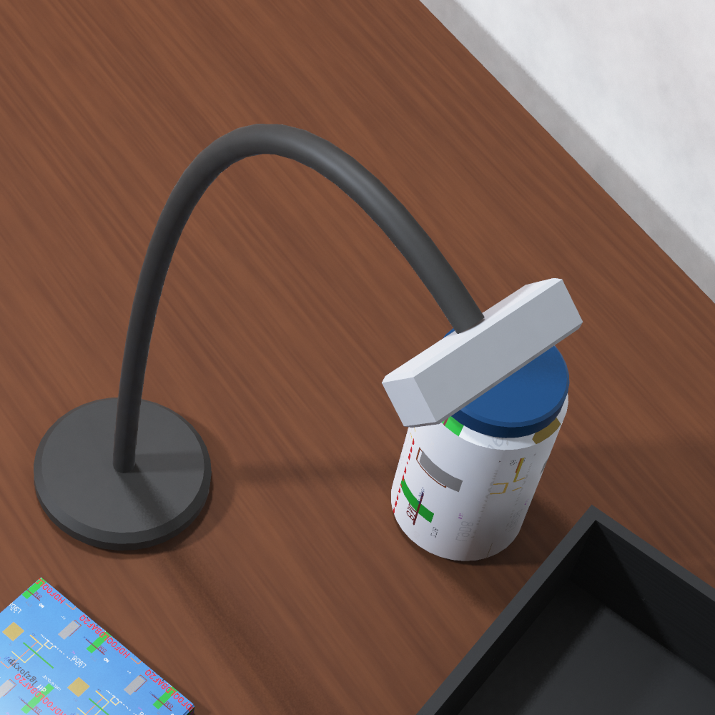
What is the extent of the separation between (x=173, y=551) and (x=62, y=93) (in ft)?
1.364

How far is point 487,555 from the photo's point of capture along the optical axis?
112.5cm

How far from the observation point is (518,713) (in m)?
1.066

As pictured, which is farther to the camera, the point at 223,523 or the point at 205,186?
the point at 223,523

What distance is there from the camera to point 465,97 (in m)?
1.400

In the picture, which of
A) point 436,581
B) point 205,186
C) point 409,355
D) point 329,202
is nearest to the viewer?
point 205,186

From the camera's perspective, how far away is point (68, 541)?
109.9cm

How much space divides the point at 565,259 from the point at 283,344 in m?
0.234

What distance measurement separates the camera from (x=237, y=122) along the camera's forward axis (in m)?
1.347

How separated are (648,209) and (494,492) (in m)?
0.455

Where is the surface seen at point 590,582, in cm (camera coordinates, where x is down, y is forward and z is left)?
(14.4, 111.7, -14.9)

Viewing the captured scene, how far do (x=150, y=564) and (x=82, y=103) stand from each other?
41.1cm

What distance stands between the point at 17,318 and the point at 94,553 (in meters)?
0.195

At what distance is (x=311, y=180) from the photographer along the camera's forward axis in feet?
4.331

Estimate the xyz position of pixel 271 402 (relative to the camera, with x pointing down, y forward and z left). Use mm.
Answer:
(30, 1188, 59)

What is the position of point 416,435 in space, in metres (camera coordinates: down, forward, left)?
(0.047, 1.069, -0.036)

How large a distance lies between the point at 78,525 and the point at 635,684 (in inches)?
14.21

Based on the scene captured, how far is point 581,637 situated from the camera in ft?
3.625

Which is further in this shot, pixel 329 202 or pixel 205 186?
pixel 329 202

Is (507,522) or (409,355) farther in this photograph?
(409,355)

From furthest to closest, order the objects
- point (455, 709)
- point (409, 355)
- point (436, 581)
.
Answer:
point (409, 355) > point (436, 581) > point (455, 709)

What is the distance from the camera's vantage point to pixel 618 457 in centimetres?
120.0

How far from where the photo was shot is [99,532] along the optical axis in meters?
1.087
